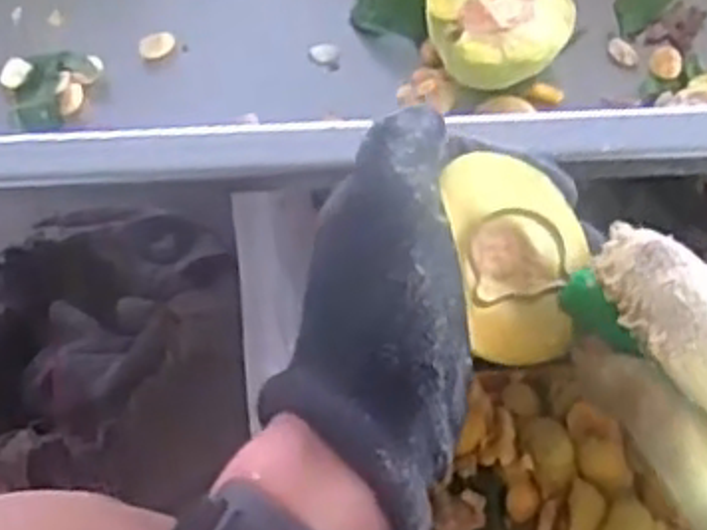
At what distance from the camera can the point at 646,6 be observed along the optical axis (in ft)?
1.625

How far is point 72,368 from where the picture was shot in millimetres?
741

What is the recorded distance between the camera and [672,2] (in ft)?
1.621

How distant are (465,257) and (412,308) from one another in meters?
0.054

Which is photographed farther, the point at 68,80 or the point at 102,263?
the point at 102,263

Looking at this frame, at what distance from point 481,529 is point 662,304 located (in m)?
0.366

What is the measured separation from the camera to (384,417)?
29.7cm

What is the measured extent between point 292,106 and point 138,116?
0.069 meters

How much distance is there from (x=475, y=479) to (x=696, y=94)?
28.5 cm

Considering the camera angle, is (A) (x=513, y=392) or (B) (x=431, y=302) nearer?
(B) (x=431, y=302)

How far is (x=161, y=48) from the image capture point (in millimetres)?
515

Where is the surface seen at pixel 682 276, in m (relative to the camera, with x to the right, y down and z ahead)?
(0.094, 0.003, 0.315)

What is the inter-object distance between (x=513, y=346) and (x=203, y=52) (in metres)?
0.239

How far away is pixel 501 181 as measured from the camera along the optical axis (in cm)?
36.6

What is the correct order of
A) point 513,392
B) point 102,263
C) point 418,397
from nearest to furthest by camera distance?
1. point 418,397
2. point 513,392
3. point 102,263

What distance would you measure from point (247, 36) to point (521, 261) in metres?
0.213

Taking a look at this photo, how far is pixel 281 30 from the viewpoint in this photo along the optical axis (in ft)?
1.697

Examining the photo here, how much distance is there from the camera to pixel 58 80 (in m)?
0.514

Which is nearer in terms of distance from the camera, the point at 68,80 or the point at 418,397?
the point at 418,397

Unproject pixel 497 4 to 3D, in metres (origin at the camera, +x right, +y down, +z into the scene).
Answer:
(0.060, -0.109, 0.467)

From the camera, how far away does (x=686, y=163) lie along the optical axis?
16.10 inches

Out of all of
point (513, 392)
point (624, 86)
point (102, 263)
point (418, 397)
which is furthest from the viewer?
point (102, 263)

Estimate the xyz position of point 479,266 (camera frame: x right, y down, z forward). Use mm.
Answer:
(40, 1, 356)
